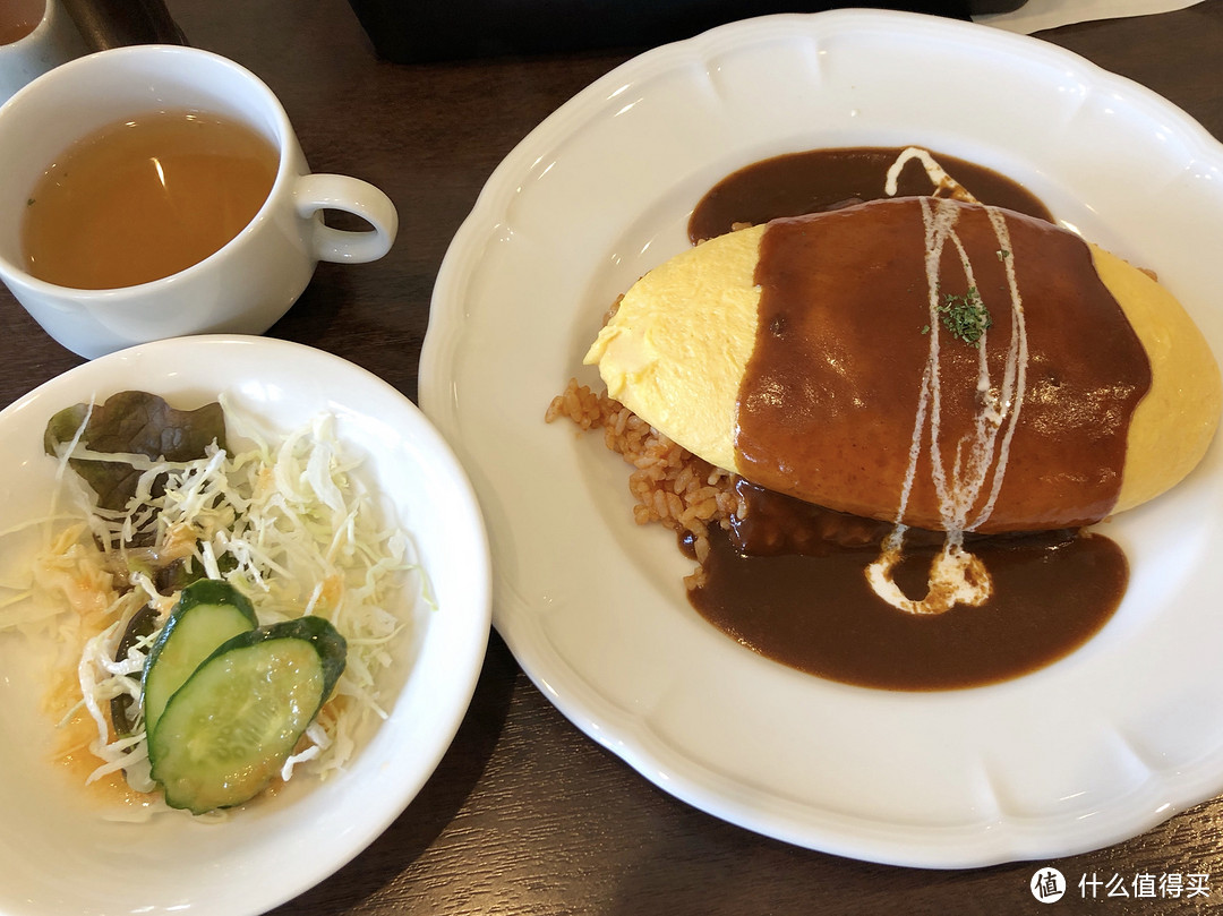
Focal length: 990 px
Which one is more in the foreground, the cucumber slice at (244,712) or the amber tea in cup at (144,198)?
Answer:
the cucumber slice
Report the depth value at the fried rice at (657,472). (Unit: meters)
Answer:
approximately 0.327 meters
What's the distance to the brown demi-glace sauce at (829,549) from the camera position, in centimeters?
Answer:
approximately 32.4 centimeters
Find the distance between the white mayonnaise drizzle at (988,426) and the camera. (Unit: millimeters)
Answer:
approximately 298 millimeters
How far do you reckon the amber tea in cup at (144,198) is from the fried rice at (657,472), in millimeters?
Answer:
approximately 185 millimeters
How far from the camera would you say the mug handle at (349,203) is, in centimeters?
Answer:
approximately 29.2 centimeters
